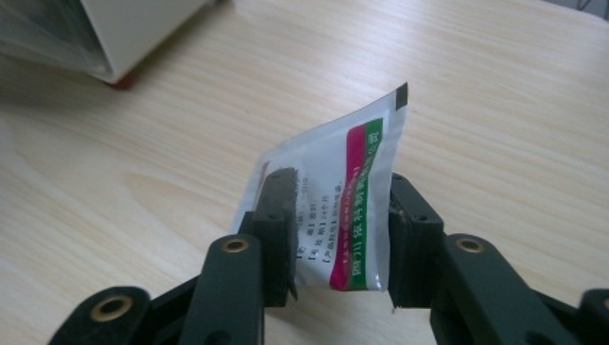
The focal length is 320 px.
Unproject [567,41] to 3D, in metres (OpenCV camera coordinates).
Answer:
(0.226, -0.113, 0.269)

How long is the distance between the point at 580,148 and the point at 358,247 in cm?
19.6

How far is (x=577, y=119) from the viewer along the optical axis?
0.685ft

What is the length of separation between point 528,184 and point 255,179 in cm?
14.7

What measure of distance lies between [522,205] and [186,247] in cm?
16.7

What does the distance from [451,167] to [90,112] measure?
19.8 cm

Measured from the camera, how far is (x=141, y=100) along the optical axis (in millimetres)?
176

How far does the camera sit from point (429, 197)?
0.523 ft

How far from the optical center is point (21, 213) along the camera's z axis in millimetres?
132

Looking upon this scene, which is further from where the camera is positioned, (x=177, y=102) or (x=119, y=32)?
(x=177, y=102)

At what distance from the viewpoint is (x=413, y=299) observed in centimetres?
7.8

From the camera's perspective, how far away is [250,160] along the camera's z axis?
0.161 metres

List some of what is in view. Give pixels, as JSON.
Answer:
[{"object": "white foil sachet", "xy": [338, 194]}]

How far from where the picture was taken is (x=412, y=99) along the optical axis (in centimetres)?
20.2

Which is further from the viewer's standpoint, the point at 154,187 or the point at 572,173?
the point at 572,173

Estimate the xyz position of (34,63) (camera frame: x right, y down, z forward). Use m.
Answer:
(-0.159, -0.065, 0.184)

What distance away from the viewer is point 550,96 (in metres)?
0.221

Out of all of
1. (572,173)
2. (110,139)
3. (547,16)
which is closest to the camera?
(110,139)
